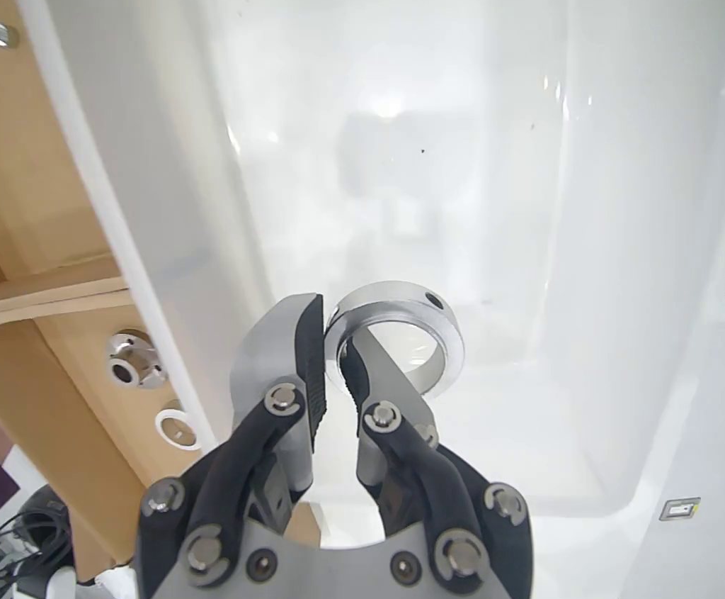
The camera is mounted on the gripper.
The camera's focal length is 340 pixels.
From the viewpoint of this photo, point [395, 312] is 11.7 centimetres away.
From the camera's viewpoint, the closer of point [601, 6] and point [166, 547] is point [166, 547].
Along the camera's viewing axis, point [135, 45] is 13.3 centimetres out.
